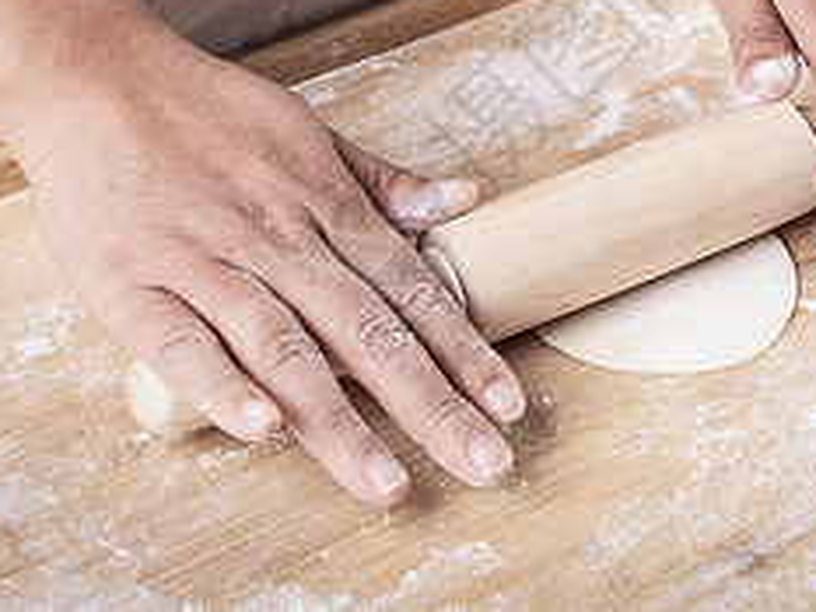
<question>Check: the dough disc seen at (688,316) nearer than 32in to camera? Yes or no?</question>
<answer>Yes</answer>
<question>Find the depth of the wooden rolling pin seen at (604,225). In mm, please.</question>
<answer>640mm</answer>
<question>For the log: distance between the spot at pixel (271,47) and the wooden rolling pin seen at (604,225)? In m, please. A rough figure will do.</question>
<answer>0.15m</answer>
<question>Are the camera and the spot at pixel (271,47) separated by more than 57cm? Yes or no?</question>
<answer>Yes</answer>
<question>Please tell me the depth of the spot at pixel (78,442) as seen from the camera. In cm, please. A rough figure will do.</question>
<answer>62cm</answer>
